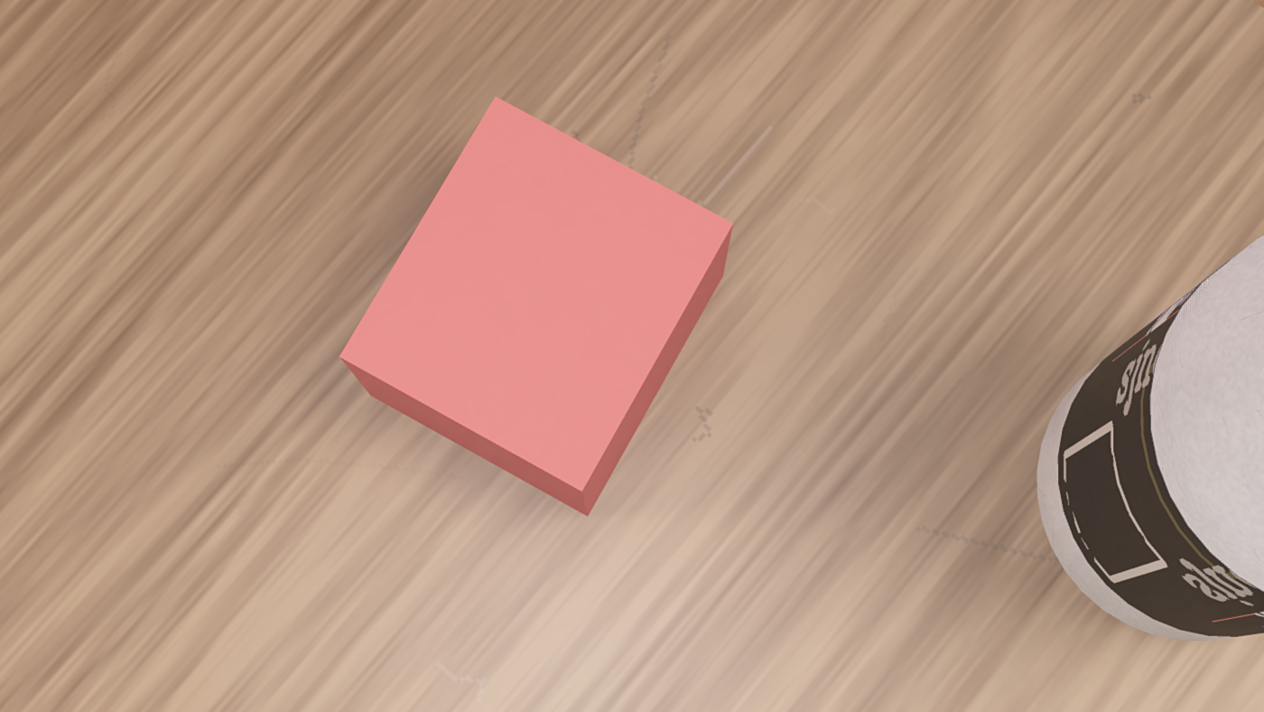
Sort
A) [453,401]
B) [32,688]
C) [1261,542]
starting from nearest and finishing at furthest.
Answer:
[1261,542] → [453,401] → [32,688]

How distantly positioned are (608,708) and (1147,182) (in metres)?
0.122

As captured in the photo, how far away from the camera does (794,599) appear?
28.5 cm

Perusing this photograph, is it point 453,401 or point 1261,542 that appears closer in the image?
point 1261,542

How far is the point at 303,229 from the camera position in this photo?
29.7 cm

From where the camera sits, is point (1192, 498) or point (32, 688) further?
point (32, 688)

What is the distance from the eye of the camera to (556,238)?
26.4 cm

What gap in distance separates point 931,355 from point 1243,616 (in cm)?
7.1

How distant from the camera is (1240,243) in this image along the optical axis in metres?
0.296

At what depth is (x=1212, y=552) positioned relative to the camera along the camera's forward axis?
0.220 m

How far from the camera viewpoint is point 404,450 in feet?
0.950

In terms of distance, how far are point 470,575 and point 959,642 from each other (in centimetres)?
7.7

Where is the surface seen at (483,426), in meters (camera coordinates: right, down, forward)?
(-0.021, 0.010, 0.259)

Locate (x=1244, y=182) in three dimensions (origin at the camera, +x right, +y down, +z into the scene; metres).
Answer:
(0.100, -0.028, 0.298)

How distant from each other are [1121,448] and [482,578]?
0.335 feet

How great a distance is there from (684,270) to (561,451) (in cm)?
3.2

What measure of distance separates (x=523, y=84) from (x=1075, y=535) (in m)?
0.114

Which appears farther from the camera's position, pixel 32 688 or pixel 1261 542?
pixel 32 688

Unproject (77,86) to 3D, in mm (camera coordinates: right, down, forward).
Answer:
(-92, -45, 302)

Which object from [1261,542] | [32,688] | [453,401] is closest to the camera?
[1261,542]

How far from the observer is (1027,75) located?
302 mm

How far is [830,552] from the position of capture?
0.286m

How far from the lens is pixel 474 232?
0.264 metres
